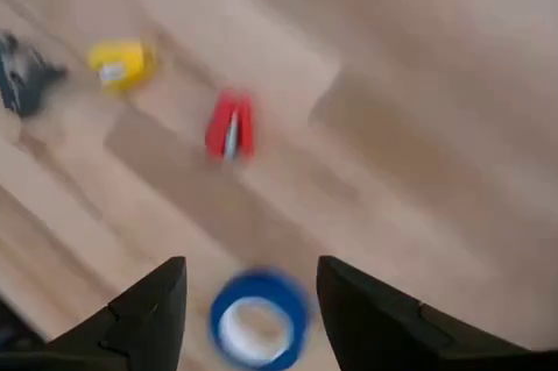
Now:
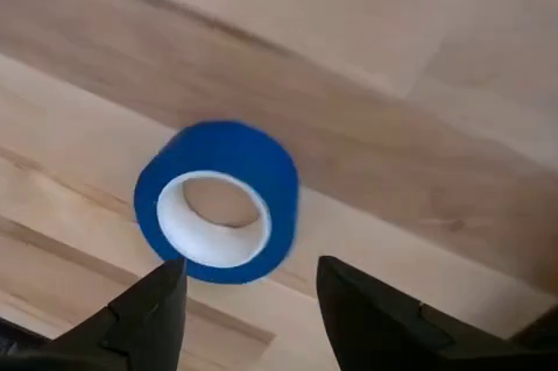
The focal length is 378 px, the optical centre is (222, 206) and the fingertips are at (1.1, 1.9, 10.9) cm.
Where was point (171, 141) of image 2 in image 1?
[234, 277]
